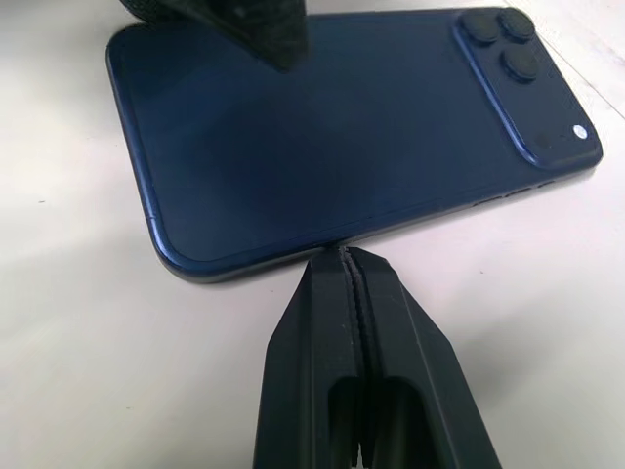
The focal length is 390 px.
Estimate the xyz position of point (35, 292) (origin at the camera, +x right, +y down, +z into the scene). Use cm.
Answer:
(-6.2, 1.3, 8.7)

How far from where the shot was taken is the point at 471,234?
0.117 metres

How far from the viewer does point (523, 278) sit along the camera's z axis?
11.6cm

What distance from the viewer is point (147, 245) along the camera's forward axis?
0.092m

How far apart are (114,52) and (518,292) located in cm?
12.9

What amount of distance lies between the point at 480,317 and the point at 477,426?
0.194 ft

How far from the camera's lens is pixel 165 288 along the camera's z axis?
0.295 ft

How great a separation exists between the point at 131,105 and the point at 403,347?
8.4cm

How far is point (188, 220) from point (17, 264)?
41mm

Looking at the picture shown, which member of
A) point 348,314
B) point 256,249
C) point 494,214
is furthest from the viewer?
point 494,214

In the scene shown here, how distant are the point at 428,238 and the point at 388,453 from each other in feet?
0.213

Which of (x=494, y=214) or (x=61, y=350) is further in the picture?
(x=494, y=214)

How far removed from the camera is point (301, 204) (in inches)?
3.80

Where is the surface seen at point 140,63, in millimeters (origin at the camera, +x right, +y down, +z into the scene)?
(-43, -44, 98)

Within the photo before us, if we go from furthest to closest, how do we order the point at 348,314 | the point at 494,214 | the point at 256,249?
1. the point at 494,214
2. the point at 256,249
3. the point at 348,314

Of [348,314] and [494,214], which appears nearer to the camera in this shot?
[348,314]

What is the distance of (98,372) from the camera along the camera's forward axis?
0.276ft

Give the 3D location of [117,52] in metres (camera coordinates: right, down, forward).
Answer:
(-0.048, -0.046, 0.097)

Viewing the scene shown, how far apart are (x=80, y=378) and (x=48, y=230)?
35 mm

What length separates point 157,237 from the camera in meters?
0.087

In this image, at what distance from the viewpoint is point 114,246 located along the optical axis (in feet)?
0.299

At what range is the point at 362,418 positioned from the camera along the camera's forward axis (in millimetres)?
61
